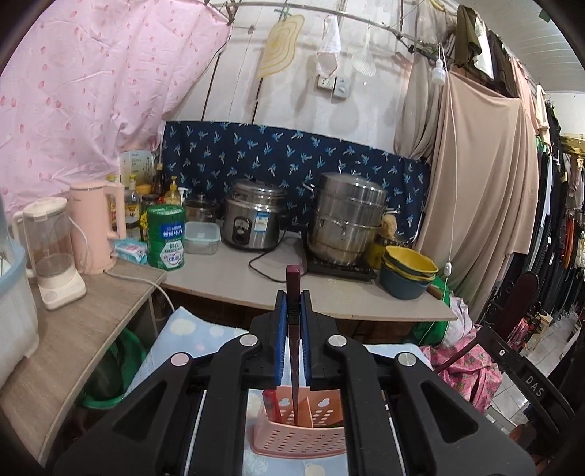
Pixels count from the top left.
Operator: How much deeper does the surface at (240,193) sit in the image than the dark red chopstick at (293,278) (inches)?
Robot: Approx. 27.8 in
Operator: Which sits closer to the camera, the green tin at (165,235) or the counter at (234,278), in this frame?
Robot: The green tin
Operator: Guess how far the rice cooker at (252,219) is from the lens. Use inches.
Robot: Approx. 32.5 in
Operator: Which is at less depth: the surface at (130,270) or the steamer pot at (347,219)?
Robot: The surface at (130,270)
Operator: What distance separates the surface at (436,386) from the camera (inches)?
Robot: Approx. 2.1 in
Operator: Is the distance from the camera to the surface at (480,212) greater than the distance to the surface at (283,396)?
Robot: Yes
